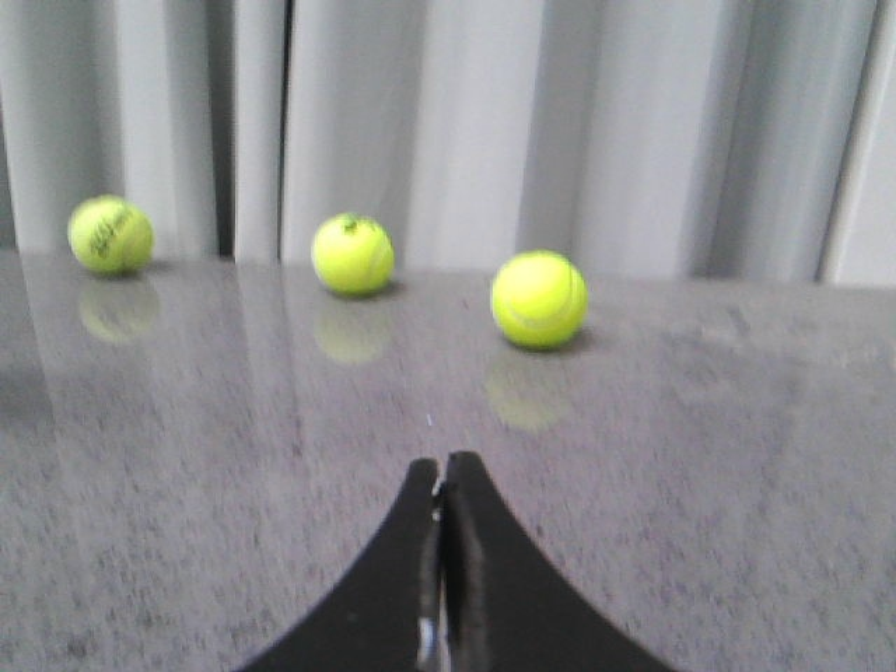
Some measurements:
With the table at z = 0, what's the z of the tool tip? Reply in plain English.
I'd estimate 10.6 cm.
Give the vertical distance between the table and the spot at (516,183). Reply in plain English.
Its height is 8.3 cm.
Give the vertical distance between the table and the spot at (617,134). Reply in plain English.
Its height is 13.0 cm.
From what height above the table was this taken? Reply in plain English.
It's 17.5 cm up.
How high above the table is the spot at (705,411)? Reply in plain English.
It's 0.0 cm up.
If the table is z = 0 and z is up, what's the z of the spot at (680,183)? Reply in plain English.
Its height is 8.9 cm.
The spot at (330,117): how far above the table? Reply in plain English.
It's 13.4 cm up.
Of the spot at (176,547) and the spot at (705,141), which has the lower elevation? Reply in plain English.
The spot at (176,547) is lower.
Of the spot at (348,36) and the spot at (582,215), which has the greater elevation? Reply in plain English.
The spot at (348,36) is higher.
